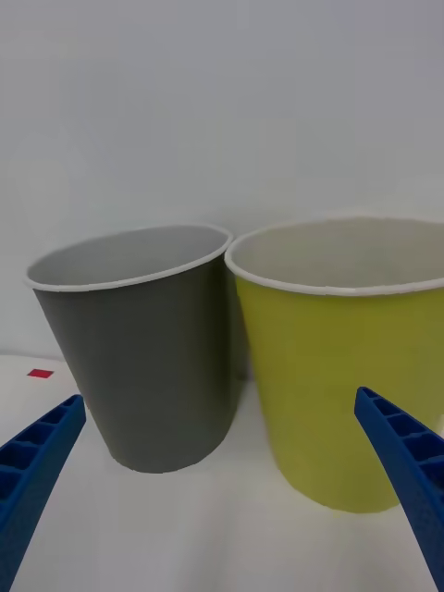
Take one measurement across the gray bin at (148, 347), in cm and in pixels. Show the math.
True size ≈ 28.5 cm
Edge pixels: (125, 232), (159, 472)
Apparent size = √((159 − 125)² + (472 − 232)²) = 242 px
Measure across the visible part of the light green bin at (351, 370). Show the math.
True size ≈ 28.4 cm
Edge pixels: (334, 220), (334, 509)
Apparent size = 509 − 220 = 289 px
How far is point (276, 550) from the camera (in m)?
0.30
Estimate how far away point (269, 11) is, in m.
0.34
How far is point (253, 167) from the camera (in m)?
0.39
